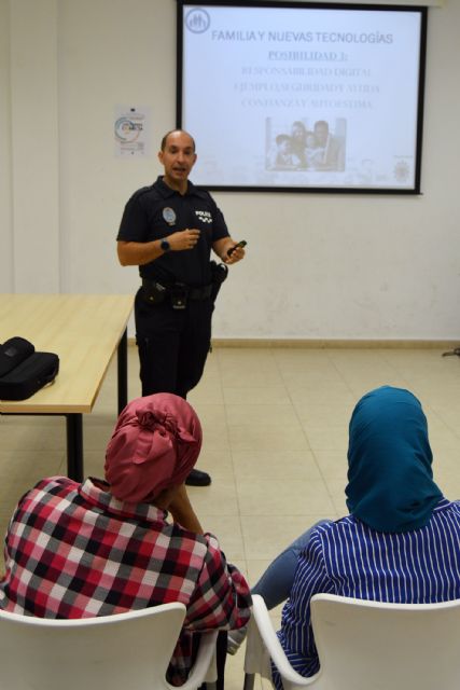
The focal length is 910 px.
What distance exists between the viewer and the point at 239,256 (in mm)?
4031

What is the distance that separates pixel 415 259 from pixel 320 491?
336 cm

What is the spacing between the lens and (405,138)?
6.84 m

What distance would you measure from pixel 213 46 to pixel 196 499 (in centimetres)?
388

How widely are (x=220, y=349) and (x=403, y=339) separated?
1.46 meters

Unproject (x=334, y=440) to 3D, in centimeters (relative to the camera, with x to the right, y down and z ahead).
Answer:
(56, 51, 489)

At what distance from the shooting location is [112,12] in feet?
21.6

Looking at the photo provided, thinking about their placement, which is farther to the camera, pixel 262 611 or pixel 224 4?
pixel 224 4

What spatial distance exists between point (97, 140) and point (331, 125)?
1.74 m

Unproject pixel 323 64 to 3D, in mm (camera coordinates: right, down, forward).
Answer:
(691, -2068, 6723)

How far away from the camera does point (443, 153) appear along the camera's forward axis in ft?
22.7

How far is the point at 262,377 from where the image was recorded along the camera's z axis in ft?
20.5

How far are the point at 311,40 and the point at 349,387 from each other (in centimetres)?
260

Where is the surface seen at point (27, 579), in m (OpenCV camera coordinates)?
(-0.41, 0.47, 1.84)

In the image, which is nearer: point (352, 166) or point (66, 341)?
point (66, 341)

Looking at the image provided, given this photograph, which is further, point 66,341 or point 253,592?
point 66,341

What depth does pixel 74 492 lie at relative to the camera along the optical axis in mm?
1931

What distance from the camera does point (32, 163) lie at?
6676mm

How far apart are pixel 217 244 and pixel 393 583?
2.55 m

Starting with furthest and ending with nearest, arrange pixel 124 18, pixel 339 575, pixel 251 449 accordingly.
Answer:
pixel 124 18 → pixel 251 449 → pixel 339 575

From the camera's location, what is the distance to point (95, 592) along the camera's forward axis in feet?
5.92

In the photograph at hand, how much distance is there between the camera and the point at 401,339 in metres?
7.21

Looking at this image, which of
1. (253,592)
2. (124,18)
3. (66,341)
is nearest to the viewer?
(253,592)
